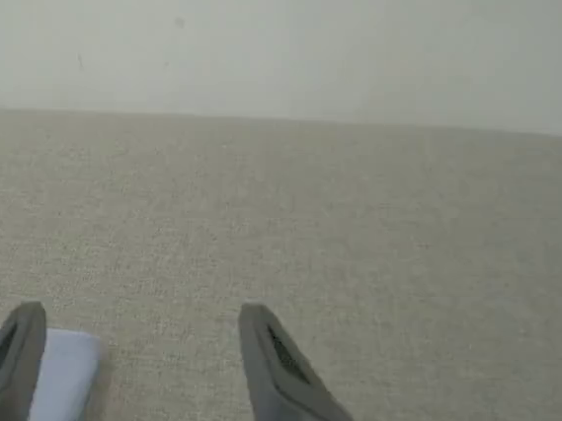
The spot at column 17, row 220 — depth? 12.0 inches
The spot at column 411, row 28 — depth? 23.2 inches
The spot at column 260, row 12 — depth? 22.4 inches
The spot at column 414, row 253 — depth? 13.2 inches
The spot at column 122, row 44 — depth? 22.8 inches
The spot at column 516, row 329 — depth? 11.6 inches
